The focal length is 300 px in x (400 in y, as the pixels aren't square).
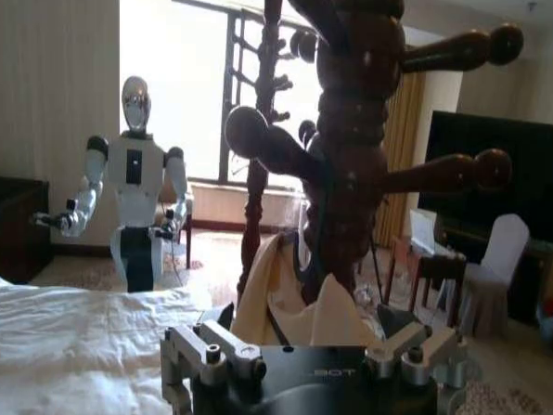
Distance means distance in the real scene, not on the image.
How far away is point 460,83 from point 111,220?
14.171ft

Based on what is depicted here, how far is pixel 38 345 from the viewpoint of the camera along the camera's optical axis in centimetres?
120.3

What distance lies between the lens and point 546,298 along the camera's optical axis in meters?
3.388

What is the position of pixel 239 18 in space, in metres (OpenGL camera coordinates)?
(-0.501, 1.968, -4.223)

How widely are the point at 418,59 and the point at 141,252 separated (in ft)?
5.862

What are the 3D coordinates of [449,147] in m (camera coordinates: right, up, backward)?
(2.086, 0.545, -3.545)

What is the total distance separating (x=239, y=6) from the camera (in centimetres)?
414.8

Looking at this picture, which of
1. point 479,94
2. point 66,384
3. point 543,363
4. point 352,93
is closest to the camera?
point 352,93

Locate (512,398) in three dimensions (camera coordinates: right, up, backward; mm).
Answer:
(1846, -1120, -2258)

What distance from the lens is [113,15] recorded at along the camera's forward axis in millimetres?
3021

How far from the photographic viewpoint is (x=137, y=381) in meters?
1.090

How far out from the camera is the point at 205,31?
4209 millimetres

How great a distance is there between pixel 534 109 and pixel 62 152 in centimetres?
547.7

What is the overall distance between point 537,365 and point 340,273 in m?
3.507

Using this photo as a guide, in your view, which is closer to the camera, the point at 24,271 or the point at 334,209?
the point at 334,209

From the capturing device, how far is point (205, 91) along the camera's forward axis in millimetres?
4332

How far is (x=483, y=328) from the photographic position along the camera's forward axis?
2997mm

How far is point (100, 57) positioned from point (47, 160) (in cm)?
93.5

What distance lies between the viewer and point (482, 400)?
2.206 metres

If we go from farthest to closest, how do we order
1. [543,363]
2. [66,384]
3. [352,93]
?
[543,363] → [66,384] → [352,93]

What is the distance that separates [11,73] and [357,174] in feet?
12.317

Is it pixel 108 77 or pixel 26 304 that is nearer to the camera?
pixel 26 304
